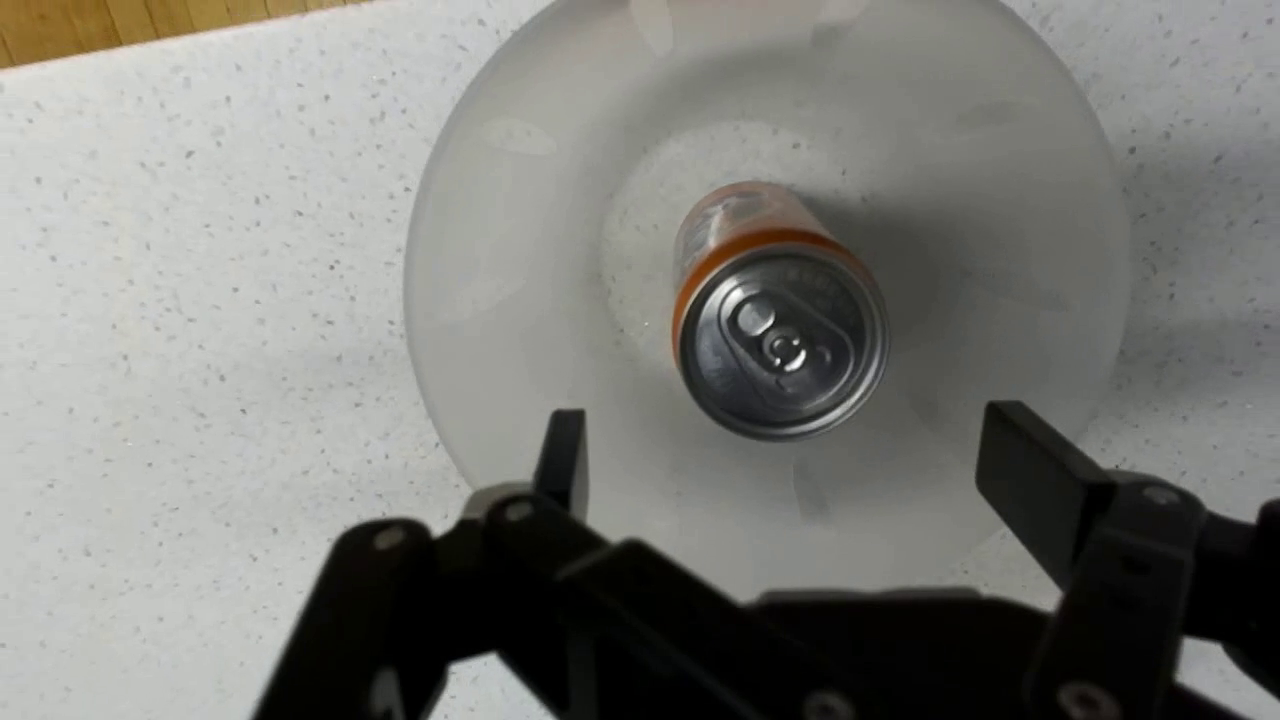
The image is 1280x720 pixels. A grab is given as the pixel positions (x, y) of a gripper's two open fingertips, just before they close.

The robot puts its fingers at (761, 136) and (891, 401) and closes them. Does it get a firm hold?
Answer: Yes

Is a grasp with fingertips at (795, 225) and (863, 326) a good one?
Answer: No

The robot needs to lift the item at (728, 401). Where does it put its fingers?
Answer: [[646, 356], [897, 258]]

